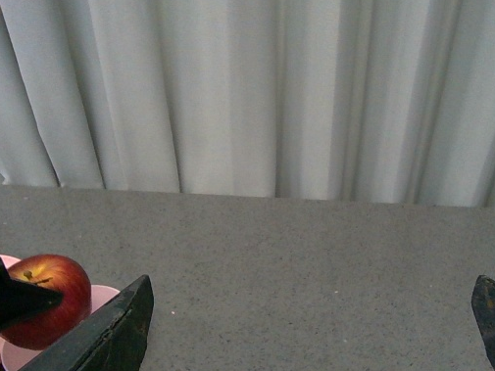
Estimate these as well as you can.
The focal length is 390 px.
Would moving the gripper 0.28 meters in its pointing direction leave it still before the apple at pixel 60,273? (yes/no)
No
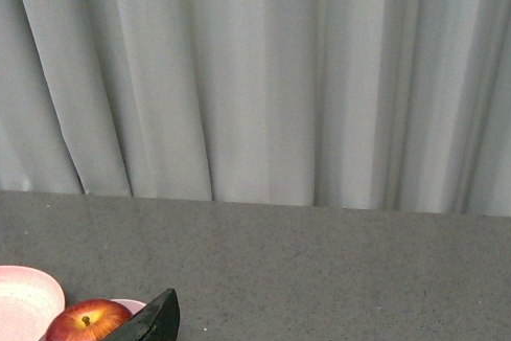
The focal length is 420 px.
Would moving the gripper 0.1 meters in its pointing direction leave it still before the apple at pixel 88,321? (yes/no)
Yes
